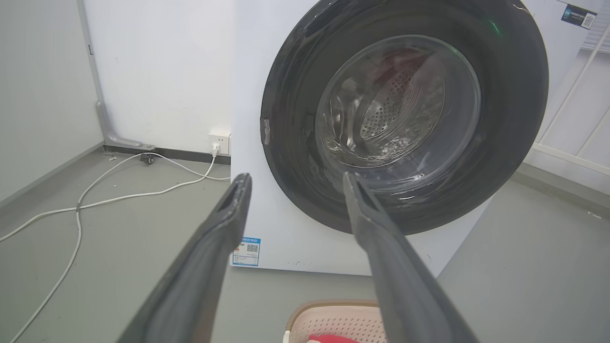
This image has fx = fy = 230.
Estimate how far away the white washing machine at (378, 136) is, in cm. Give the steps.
Actual size ≈ 55.6 cm
Endpoints: (231, 136), (534, 138)
Size in the image = √((534 − 231)² + (138 − 136)²) = 303 px
Distance from the camera = focal length × actual size ÷ size in the image = 230 × 55.6 ÷ 303 = 42.2 cm
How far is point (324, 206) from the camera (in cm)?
50.5
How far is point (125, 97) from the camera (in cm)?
102.0
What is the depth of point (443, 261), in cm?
66.0
